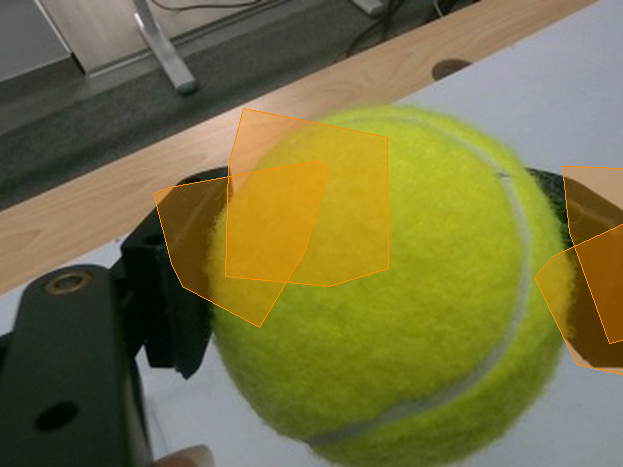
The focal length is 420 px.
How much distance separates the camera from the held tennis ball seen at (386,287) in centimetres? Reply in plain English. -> The held tennis ball seen at (386,287) lies at roughly 6.9 cm from the camera.
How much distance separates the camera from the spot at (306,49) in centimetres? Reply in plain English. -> The spot at (306,49) sits 156.0 cm from the camera.
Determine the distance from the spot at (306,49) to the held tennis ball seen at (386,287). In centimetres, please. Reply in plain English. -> The 3D distance between the spot at (306,49) and the held tennis ball seen at (386,287) comes to 164.2 cm.
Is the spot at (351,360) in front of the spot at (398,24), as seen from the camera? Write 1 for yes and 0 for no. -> 1
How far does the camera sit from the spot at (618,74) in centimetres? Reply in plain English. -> Measured from the camera, the spot at (618,74) is 37.1 cm away.
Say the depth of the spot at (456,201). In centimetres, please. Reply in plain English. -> The spot at (456,201) appears at a camera distance of 7.1 cm.
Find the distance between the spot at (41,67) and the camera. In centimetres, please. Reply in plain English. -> Along the camera's viewing axis, the spot at (41,67) is 151.5 cm out.
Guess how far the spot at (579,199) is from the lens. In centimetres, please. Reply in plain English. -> From the viewpoint of this photo, the spot at (579,199) is 8.8 cm away.
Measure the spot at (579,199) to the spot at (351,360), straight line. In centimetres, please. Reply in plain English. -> The distance from the spot at (579,199) to the spot at (351,360) is 6.2 cm.
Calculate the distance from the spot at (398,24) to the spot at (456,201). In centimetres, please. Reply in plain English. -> Taking depth into account, the spot at (398,24) and the spot at (456,201) are 174.5 cm apart.
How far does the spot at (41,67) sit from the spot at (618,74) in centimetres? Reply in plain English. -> The spot at (41,67) lies at a distance from the spot at (618,74) of about 171.3 cm.
